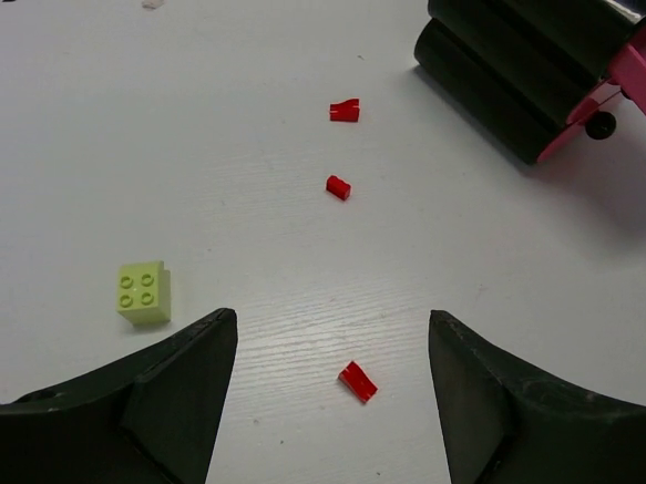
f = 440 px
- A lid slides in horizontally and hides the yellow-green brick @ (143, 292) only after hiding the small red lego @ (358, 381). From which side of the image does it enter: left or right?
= right
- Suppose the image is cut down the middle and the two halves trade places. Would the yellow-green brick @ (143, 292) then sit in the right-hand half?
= yes
